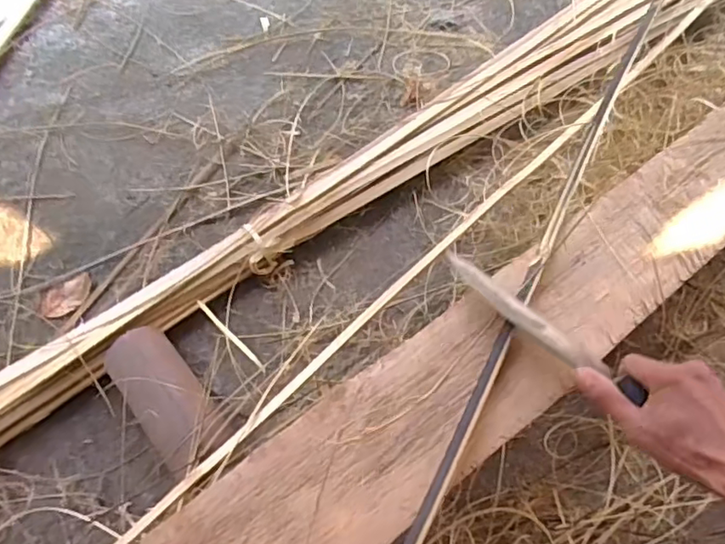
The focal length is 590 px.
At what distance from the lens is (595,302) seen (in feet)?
1.867

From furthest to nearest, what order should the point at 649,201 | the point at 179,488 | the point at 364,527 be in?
the point at 649,201
the point at 179,488
the point at 364,527

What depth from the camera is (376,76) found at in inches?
33.51

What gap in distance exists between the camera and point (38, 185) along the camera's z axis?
31.00 inches

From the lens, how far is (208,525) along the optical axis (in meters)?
0.470

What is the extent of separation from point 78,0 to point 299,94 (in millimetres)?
420

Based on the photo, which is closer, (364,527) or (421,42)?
(364,527)

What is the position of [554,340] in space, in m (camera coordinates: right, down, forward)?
(0.171, 0.061, 0.519)

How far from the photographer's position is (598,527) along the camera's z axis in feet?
1.810

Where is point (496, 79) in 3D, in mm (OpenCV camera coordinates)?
(181, -259, 789)

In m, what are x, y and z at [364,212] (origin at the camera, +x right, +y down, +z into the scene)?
(0.003, -0.075, 0.741)

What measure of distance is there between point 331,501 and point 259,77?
0.622 metres

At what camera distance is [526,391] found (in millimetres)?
527

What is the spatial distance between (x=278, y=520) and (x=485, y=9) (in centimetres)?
78.1

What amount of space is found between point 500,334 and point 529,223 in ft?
0.705

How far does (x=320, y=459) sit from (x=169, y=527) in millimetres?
126

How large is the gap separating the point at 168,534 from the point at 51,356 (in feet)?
0.893

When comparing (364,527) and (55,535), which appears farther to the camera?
(55,535)

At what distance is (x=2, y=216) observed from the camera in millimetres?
766

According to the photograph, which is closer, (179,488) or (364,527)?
(364,527)

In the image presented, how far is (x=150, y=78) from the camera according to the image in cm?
88.0

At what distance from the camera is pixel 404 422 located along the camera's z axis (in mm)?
511

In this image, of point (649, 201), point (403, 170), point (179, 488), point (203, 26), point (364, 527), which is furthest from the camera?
point (203, 26)
